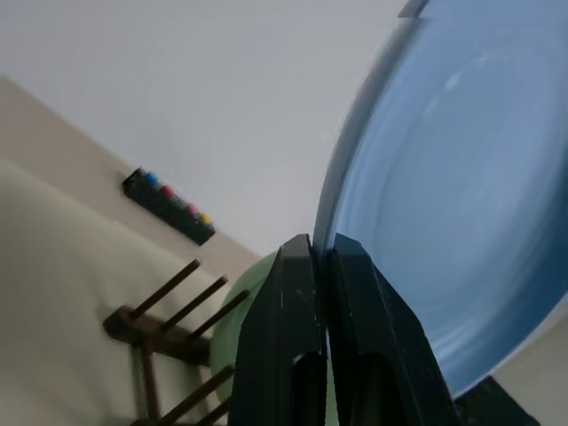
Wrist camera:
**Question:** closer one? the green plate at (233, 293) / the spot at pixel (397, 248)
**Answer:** The spot at pixel (397, 248), it seems.

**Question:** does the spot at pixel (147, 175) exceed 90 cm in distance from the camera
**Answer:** No.

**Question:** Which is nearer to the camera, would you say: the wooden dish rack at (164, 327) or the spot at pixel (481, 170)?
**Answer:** The spot at pixel (481, 170) is in front.

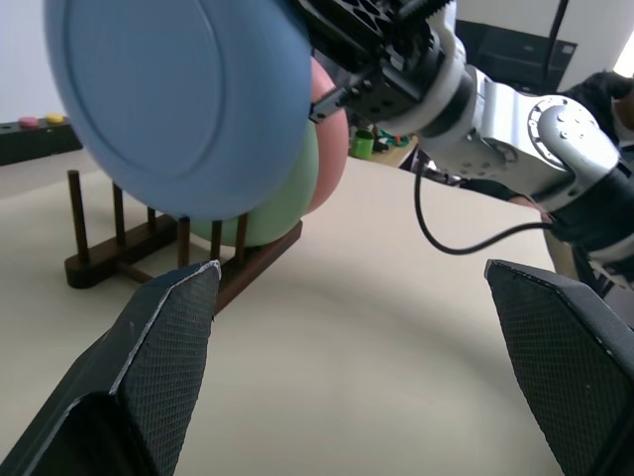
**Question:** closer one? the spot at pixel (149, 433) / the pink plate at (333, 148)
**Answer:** The spot at pixel (149, 433), it seems.

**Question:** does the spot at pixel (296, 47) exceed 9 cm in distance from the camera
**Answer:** Yes.

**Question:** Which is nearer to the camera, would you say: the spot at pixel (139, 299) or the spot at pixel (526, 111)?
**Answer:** The spot at pixel (139, 299) is in front.

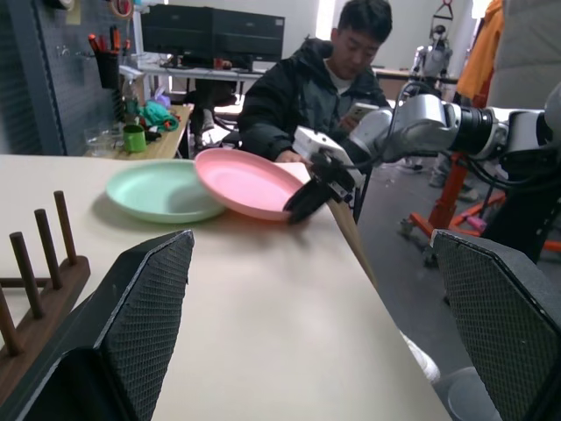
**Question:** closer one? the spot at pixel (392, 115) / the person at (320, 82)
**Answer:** The spot at pixel (392, 115), it seems.

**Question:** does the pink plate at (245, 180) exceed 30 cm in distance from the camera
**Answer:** Yes.

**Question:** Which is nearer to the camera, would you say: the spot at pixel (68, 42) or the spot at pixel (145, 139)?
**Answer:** The spot at pixel (68, 42) is in front.

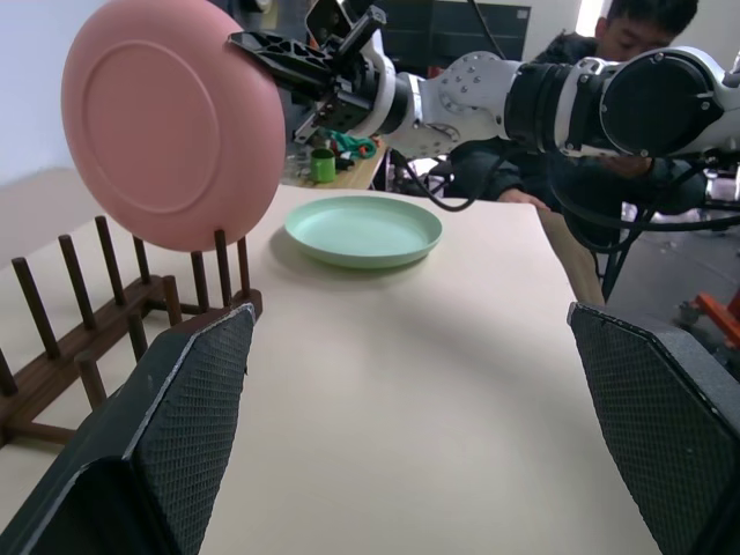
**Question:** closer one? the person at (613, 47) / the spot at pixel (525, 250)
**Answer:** The spot at pixel (525, 250), it seems.

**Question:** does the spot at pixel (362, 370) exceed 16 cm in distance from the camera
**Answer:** Yes.

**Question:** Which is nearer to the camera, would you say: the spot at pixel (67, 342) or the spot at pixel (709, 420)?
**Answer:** The spot at pixel (709, 420) is in front.

